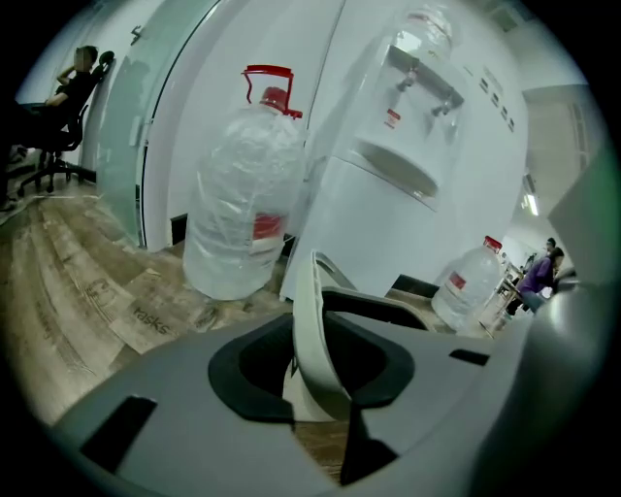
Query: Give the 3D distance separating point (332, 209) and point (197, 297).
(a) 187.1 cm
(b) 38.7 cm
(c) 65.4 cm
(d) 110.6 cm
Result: b
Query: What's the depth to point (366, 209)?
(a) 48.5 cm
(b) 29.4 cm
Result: b
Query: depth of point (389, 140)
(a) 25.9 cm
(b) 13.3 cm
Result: a
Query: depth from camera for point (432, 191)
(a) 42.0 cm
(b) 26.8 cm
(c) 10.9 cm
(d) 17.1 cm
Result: b
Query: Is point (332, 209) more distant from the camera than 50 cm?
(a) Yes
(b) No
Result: b
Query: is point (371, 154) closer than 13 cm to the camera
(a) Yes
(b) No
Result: b
